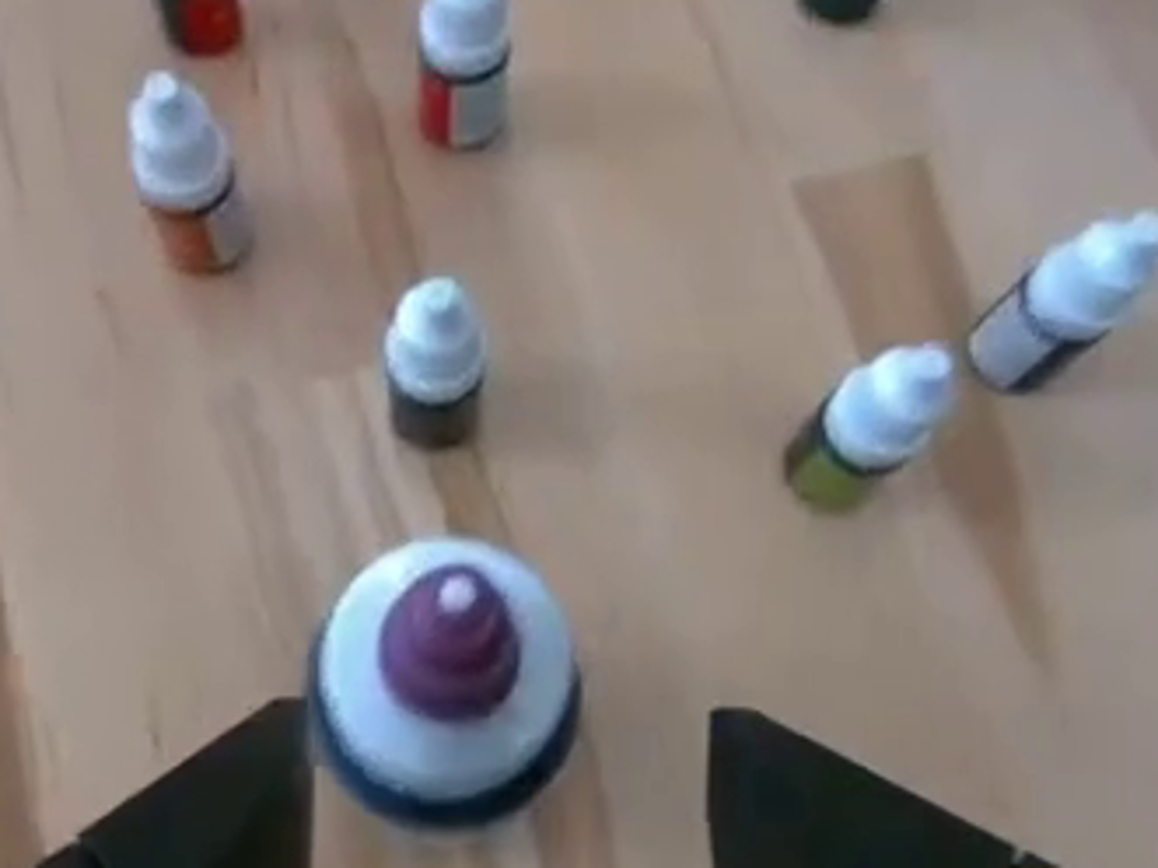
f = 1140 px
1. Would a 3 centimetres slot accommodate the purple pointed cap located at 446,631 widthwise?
Yes.
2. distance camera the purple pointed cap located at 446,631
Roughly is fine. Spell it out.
Eleven centimetres.
